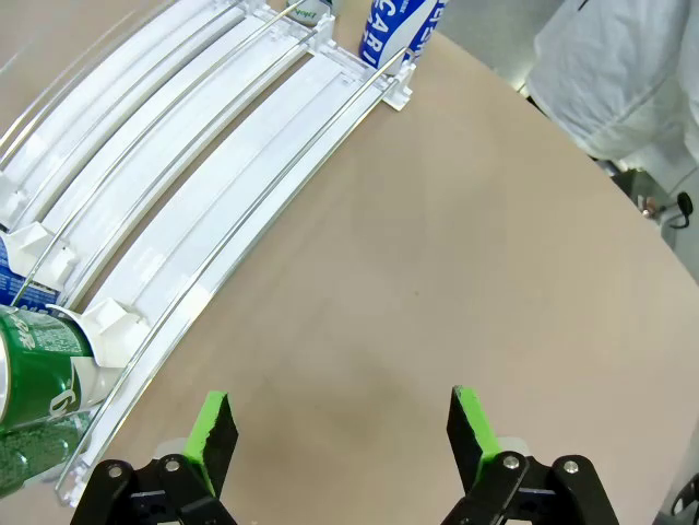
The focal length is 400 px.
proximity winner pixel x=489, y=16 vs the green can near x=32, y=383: the green can near x=32, y=383
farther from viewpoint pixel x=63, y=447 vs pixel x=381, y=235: pixel x=381, y=235
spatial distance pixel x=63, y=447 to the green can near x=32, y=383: 86 mm
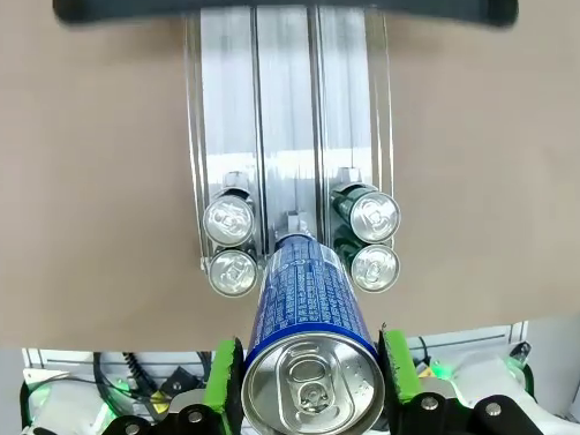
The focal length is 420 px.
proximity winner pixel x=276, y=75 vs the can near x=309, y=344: the can near x=309, y=344
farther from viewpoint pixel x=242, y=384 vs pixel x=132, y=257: pixel x=132, y=257
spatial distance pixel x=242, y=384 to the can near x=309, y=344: 28 mm
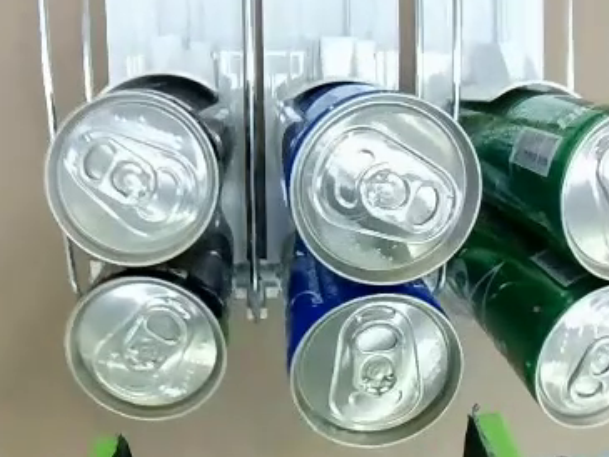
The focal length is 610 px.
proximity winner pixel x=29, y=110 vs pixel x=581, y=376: pixel x=581, y=376
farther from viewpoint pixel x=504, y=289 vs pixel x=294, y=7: pixel x=294, y=7
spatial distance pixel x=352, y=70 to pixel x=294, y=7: 41 mm
